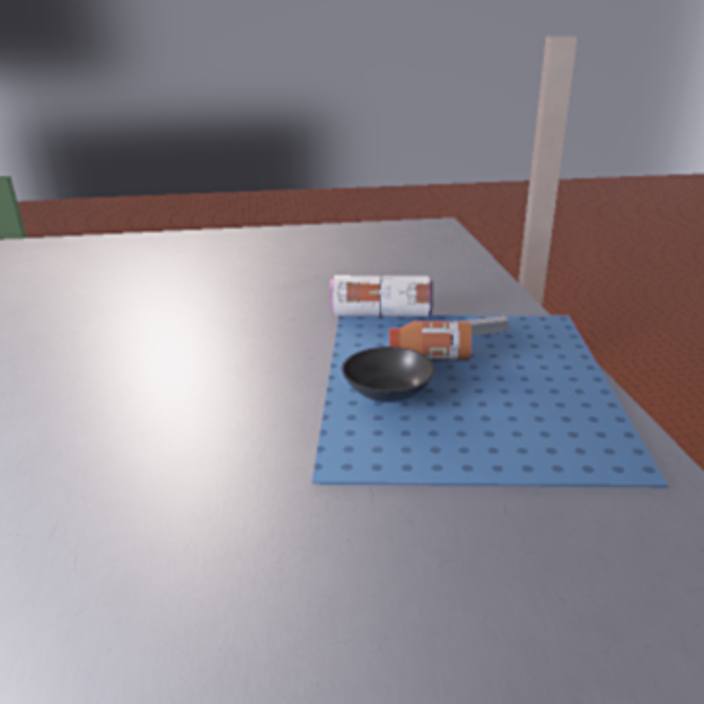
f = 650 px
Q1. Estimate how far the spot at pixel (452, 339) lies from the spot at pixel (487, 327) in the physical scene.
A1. 10.2 cm

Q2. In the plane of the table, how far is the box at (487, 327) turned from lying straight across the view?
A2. 13°

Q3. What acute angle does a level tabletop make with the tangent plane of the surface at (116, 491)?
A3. 0°

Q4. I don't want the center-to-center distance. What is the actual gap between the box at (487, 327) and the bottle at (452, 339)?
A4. 3.3 cm

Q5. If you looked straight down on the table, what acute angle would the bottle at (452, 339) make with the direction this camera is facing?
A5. 87°

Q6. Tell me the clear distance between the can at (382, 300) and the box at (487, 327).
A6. 4.6 cm

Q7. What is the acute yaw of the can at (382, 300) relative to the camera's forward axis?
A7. 86°

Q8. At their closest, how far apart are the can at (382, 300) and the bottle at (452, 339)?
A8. 7.4 cm

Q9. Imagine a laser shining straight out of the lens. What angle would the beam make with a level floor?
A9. 27°

